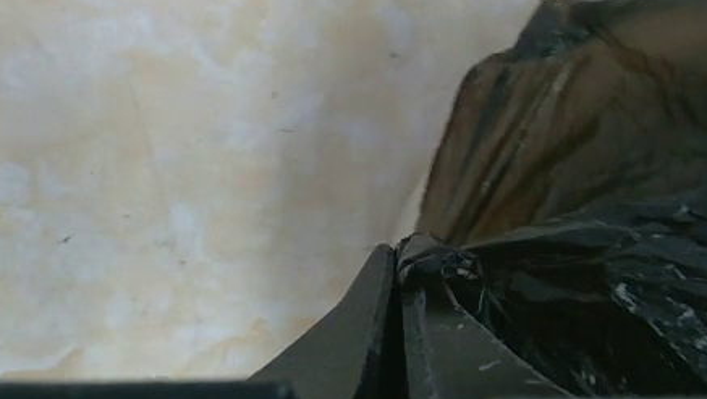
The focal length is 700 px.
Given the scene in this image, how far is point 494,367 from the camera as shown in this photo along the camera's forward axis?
0.084 metres

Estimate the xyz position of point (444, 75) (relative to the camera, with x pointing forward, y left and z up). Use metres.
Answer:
(0.345, -0.046, 0.062)

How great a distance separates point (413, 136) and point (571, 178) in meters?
0.150

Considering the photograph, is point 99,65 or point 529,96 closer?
point 529,96

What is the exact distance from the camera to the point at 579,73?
0.203 metres

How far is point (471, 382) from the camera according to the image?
79mm

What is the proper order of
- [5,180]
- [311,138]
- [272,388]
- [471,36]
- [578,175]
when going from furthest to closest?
[471,36], [311,138], [5,180], [578,175], [272,388]

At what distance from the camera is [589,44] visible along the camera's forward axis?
204 millimetres

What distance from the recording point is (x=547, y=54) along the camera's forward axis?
0.702ft

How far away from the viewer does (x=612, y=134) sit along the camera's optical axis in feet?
0.616

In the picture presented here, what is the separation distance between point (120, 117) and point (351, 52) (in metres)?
0.106

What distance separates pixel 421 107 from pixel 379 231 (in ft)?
0.211

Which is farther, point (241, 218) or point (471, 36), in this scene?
point (471, 36)

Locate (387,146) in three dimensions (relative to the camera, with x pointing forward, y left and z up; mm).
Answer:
(331, -17, 25)

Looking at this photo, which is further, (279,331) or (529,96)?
(279,331)

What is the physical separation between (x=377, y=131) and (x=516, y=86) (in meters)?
0.121

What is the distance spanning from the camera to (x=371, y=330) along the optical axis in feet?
0.321

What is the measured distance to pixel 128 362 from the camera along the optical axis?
0.917 feet

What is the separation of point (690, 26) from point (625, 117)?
2.9 cm

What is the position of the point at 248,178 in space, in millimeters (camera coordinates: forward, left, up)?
(301, 44, 9)

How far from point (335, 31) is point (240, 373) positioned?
0.512 ft

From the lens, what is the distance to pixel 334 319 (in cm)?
10.4

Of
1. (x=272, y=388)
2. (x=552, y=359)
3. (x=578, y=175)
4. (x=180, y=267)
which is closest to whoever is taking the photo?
(x=272, y=388)
